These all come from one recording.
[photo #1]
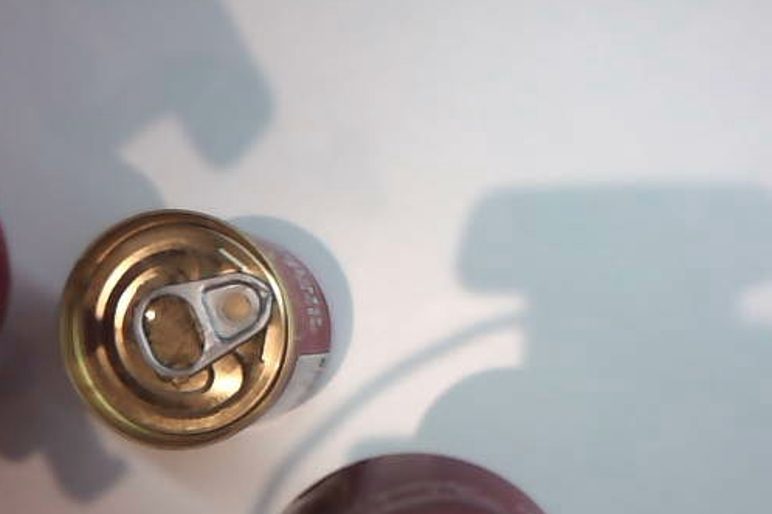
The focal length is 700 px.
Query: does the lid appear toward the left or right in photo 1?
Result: left
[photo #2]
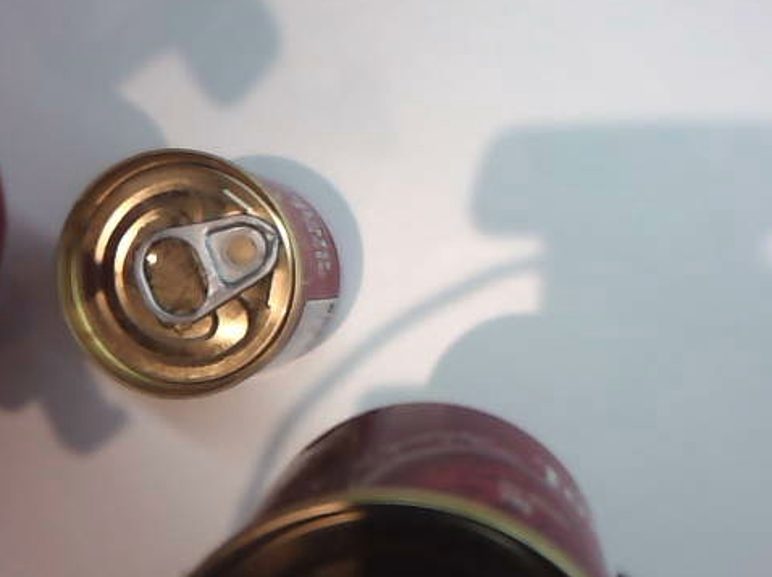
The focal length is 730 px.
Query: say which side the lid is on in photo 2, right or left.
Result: left
